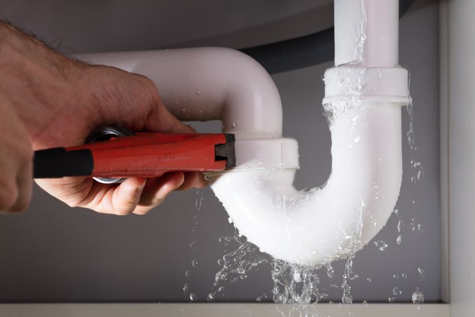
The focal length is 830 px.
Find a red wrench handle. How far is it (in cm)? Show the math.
Pixel: (138, 156)
Edge pixels: (33, 163), (234, 149)
Apparent size = sqrt((234 - 33)^2 + (163 - 149)^2) = 201 px
Actual size: about 11.8 cm
Distance = focal length * actual size / apparent size = 830 * 11.8 / 201 = 48.7 cm
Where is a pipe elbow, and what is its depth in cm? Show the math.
Pixel: (208, 87)
Edge pixels: (87, 54), (282, 114)
Apparent size = sqrt((282 - 87)^2 + (114 - 54)^2) = 204 px
Actual size: about 14.3 cm
Distance = focal length * actual size / apparent size = 830 * 14.3 / 204 = 58.2 cm
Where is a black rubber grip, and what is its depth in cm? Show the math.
Pixel: (62, 163)
Edge pixels: (33, 164), (92, 161)
Apparent size = sqrt((92 - 33)^2 + (164 - 161)^2) = 59 px
Actual size: about 3.1 cm
Distance = focal length * actual size / apparent size = 830 * 3.1 / 59 = 43.6 cm
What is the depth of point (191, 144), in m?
0.509
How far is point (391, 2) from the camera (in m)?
0.547
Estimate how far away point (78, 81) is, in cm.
53.2
